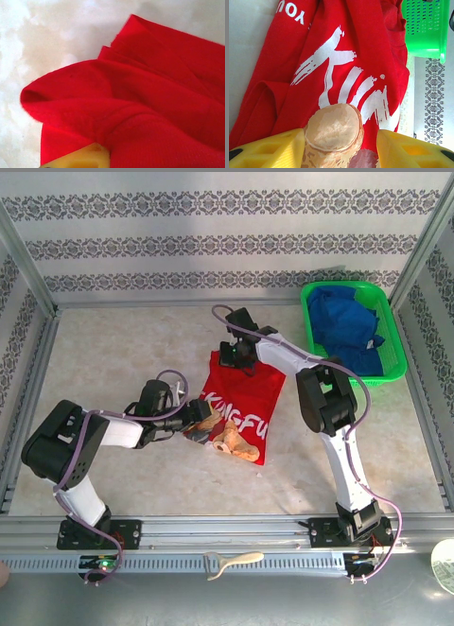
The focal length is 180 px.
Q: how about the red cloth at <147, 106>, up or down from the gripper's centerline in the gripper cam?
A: up
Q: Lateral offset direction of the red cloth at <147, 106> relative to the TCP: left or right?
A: right
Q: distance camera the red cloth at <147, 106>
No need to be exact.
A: ~4 inches
